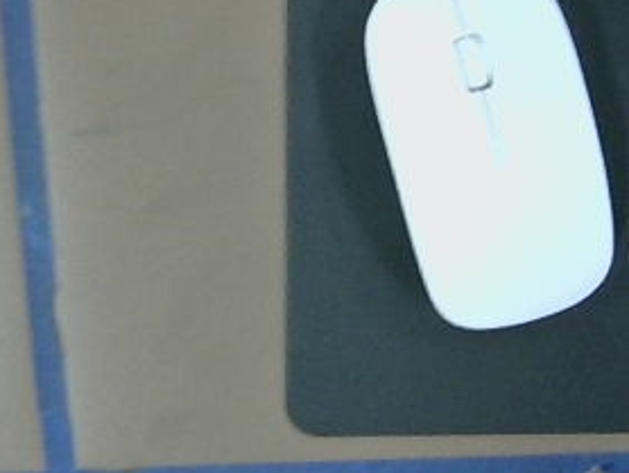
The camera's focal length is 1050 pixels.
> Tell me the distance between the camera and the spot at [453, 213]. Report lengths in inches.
~11.8 inches
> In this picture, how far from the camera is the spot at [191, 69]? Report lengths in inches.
~12.0 inches
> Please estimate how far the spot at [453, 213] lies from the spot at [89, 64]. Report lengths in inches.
~4.5 inches
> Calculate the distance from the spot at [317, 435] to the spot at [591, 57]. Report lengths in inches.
~5.8 inches
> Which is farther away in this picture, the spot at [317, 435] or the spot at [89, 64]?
The spot at [317, 435]
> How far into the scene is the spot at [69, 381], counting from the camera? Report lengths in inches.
~13.3 inches
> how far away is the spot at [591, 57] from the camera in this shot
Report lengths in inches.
~12.3 inches
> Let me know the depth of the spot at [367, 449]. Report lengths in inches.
~13.9 inches
